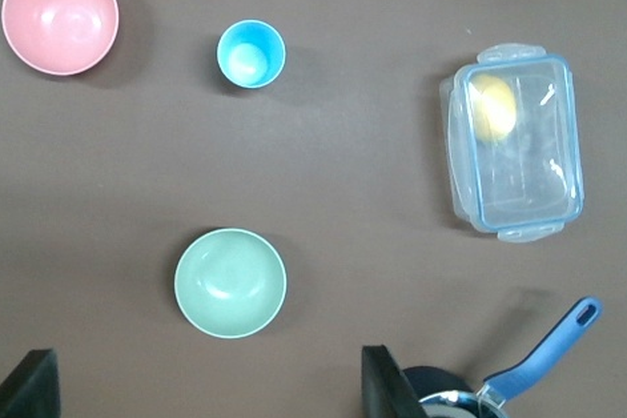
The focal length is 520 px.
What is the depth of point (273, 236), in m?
0.676
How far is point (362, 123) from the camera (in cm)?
67.5
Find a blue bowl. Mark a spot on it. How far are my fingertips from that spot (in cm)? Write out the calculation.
Where the fingertips would meet: pixel (211, 353), depth ≈ 16.4 cm
Blue bowl: pixel (252, 51), depth ≈ 64.6 cm
Ahead = object depth − fingertip depth = 64.6 − 16.4 = 48.2 cm
Right of the fingertips ≈ 1.9 cm
Down from the fingertips ≈ -20.3 cm
Straight-line distance = √(ahead² + right² + down²) = √(48.2² + 1.9² + (-20.3)²) = 52.3 cm
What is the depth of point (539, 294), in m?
0.696
